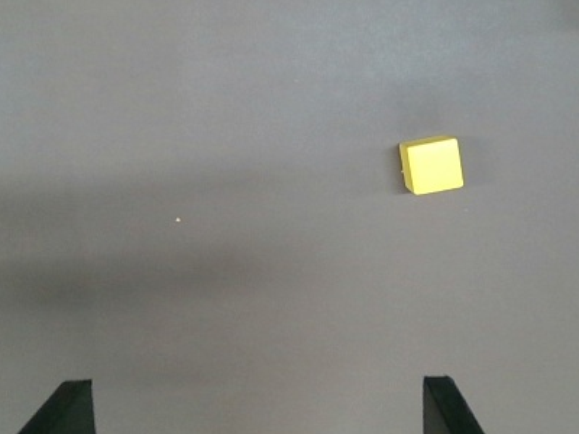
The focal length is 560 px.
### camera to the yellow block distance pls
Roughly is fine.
Estimated at 55 centimeters.

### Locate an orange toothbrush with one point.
I can't answer that: there isn't an orange toothbrush in the photo.

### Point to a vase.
I don't see any vase in this image.

